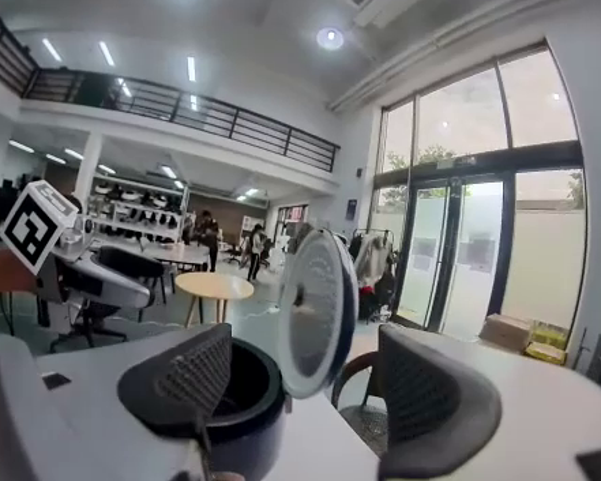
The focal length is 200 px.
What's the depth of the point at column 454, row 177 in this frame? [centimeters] Somewhere near 309.1 cm.
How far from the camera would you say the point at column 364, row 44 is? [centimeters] That's 372.2 cm.
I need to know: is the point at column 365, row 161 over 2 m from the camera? Yes.
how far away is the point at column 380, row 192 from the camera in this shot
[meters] It's 4.909 m away.
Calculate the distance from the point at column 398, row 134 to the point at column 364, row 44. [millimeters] They're about 2432 mm apart.
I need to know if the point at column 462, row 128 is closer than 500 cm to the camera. Yes.
